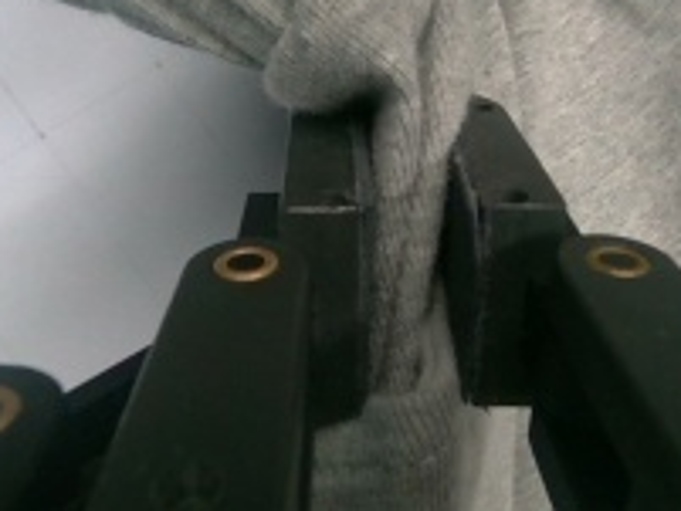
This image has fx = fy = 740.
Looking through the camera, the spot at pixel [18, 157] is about 16 centimetres away.
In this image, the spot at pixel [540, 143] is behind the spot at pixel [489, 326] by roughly 8 centimetres.
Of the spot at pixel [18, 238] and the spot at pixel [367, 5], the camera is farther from the spot at pixel [18, 238].
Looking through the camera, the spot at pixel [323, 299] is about 9 centimetres away.
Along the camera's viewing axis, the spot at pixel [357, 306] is 9 centimetres out.
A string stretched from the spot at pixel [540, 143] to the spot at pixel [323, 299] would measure 10 centimetres.
